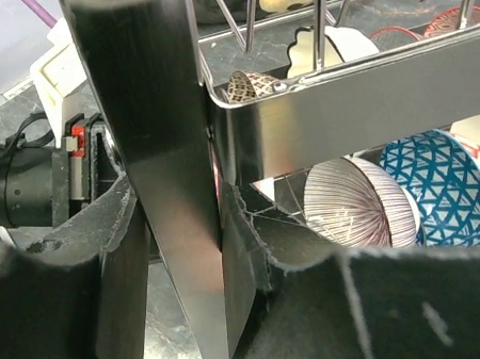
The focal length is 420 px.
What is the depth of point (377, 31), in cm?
57.7
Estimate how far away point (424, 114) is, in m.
0.11
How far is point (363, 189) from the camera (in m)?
0.33
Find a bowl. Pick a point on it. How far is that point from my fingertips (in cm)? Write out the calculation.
Where the fingertips would meet: at (185, 168), depth ≈ 14.9 cm
Bowl: at (429, 163), depth ≈ 33.7 cm
Ahead = object depth - fingertip depth = 33.7 - 14.9 = 18.8 cm
Right of the fingertips ≈ 19.7 cm
Down from the fingertips ≈ 1.7 cm
Straight-line distance = √(ahead² + right² + down²) = √(18.8² + 19.7² + 1.7²) = 27.3 cm
